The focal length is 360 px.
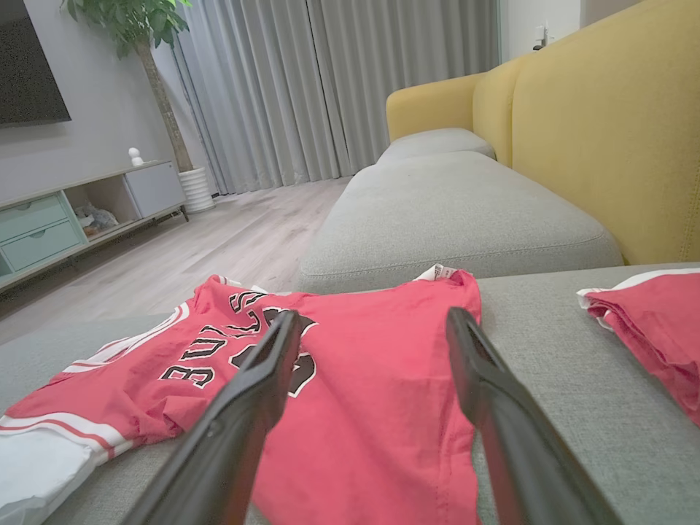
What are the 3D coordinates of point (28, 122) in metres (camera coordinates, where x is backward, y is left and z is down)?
(-2.149, 1.852, -0.804)

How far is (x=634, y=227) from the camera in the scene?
0.539 meters

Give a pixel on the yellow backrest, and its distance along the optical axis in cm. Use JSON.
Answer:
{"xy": [667, 132], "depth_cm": 45.9}

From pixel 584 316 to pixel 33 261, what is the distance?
2.395 meters

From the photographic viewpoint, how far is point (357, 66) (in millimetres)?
3349

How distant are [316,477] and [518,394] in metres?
0.155

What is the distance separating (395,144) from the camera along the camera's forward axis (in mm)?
2287

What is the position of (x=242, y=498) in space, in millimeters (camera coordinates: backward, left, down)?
(-66, 21, 45)

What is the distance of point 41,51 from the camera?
2.274 m

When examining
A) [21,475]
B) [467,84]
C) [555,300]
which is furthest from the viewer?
[467,84]

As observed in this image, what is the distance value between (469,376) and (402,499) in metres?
0.119

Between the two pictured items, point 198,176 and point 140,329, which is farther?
point 198,176

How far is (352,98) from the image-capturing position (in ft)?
11.357

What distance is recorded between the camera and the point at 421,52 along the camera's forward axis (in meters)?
3.216

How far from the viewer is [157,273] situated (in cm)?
189.9

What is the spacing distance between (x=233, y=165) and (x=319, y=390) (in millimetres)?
4008

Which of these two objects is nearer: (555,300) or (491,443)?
(491,443)

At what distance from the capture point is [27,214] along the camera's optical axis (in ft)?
6.117
